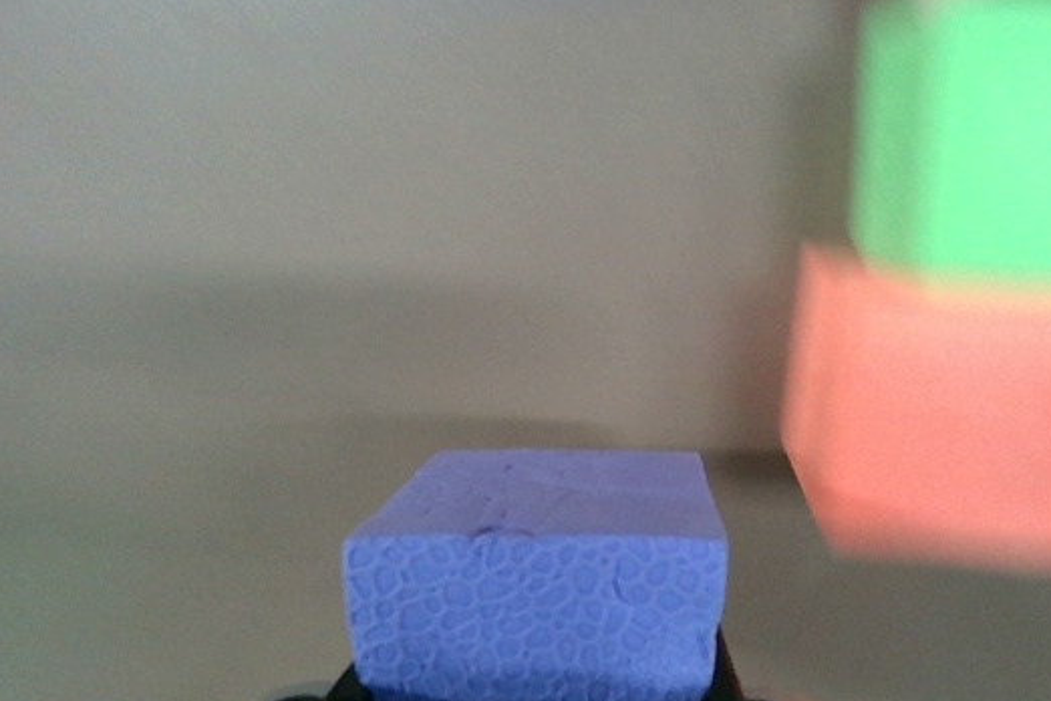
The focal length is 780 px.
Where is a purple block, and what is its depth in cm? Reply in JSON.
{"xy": [536, 593], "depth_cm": 12.4}
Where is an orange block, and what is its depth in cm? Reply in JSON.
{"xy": [961, 415], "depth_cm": 17.3}
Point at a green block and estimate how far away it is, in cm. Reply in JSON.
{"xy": [1049, 109], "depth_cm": 15.7}
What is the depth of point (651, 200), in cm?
22.0
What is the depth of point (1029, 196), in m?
0.160
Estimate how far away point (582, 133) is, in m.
0.217
